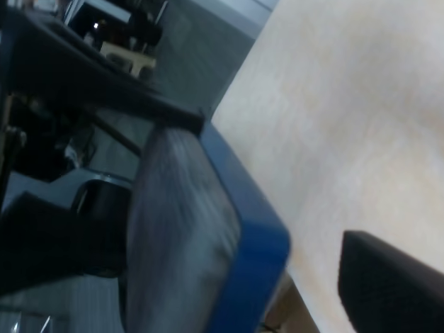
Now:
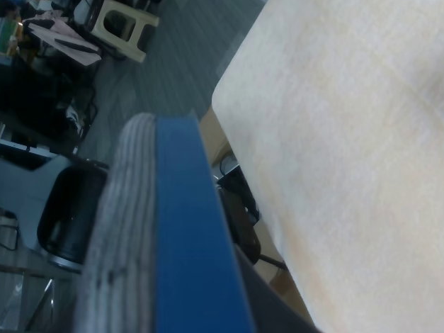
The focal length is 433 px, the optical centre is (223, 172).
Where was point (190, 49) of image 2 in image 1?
[186, 88]
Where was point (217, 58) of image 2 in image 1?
[212, 95]
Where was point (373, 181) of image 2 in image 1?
[357, 184]
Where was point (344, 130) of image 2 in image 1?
[330, 143]
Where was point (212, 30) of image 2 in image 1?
[207, 69]
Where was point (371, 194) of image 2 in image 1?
[356, 196]
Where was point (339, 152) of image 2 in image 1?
[327, 163]
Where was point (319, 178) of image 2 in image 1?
[310, 187]
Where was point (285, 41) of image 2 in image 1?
[275, 70]
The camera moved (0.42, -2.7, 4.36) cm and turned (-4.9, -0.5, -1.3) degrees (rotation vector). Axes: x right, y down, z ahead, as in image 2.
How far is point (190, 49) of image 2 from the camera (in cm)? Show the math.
Match in image 1: (186, 88)
Lens distortion: small
With the camera's turn undone = (186, 88) rotated by (4.9, 0.5, 1.3) degrees = (191, 48)
Shift in x = 191 - 190 = 1 px, too small to triangulate
Depth by eye ≈ 259.3 cm
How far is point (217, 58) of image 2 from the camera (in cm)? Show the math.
Match in image 1: (212, 95)
Lens distortion: small
With the camera's turn undone = (212, 95) rotated by (4.9, 0.5, 1.3) degrees = (218, 56)
Shift in y = 56 - 58 = -2 px, too small to triangulate
Depth by eye ≈ 226.9 cm
